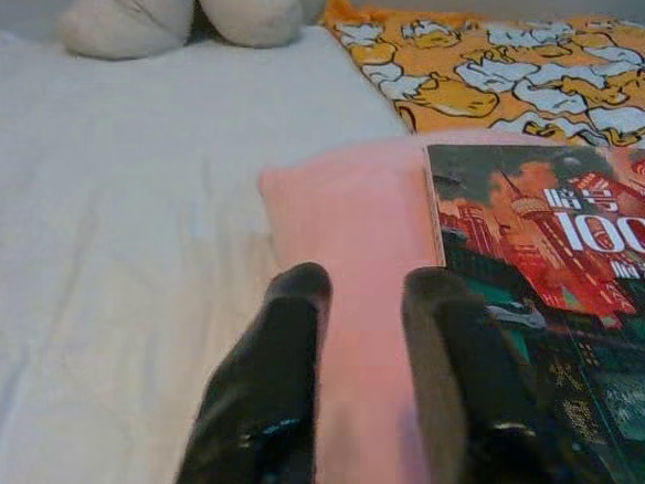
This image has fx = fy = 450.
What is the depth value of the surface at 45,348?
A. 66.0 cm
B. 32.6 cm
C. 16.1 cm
B
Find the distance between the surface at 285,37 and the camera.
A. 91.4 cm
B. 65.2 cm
A
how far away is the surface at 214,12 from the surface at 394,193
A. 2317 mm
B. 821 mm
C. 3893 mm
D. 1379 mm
B
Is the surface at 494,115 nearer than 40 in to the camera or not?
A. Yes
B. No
A
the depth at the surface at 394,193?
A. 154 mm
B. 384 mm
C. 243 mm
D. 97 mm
C
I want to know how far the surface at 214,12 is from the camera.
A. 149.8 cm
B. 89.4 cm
B
